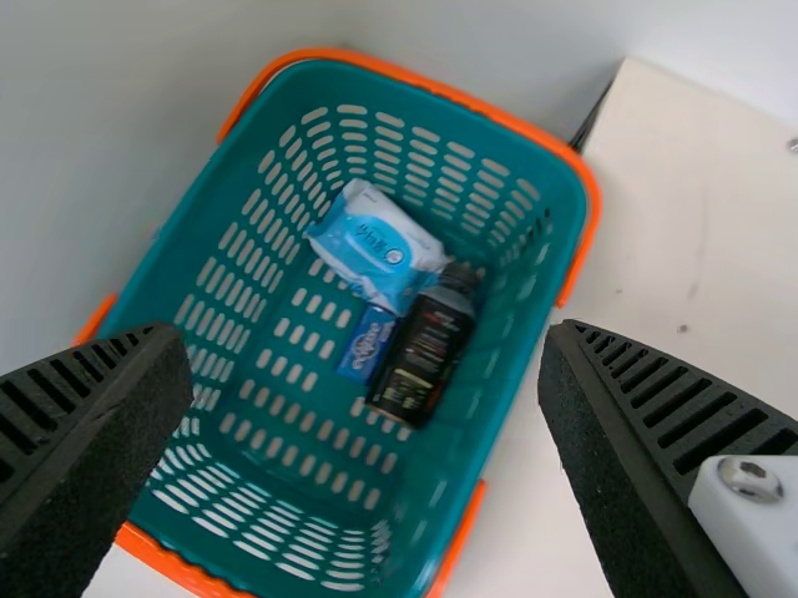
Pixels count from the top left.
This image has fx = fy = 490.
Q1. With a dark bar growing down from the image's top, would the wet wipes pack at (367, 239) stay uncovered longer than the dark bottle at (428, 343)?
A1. no

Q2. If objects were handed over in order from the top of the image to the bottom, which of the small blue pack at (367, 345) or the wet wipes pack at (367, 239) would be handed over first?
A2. the wet wipes pack

